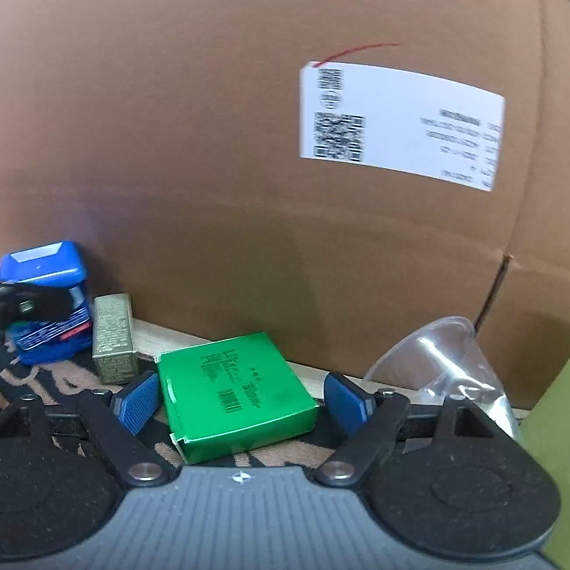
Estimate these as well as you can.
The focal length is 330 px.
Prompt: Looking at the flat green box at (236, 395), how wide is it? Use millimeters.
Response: 61 mm

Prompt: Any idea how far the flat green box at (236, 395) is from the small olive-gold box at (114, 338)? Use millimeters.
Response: 74 mm

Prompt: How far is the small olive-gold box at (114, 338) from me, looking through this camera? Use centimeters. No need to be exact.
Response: 17 cm

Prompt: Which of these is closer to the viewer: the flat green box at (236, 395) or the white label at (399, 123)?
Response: the white label

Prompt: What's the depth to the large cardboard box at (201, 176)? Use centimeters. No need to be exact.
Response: 14 cm

